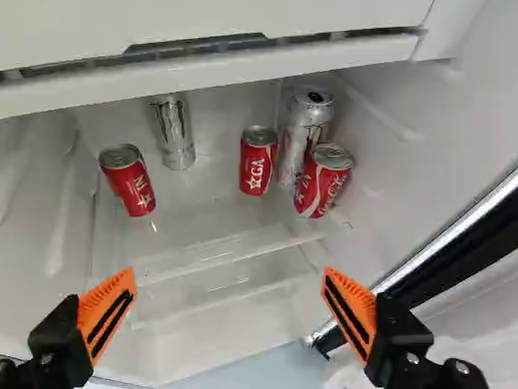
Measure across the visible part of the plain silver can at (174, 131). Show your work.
True span ≈ 6.0 cm
Edges: (156, 134), (191, 130)
Span in the image = √((191 - 156)² + (134 - 130)²) = 35 px
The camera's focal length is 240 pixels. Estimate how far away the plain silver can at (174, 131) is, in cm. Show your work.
Depth = focal length × true span / span in the image = 240 × 6.0 / 35 = 41.1 cm
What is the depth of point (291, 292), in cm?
67.3
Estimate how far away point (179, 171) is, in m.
0.507
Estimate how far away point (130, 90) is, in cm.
15.2
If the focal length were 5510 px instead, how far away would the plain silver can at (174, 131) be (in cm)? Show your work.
Depth = focal length × true span / span in the image = 5510 × 6.0 / 35 = 944.6 cm
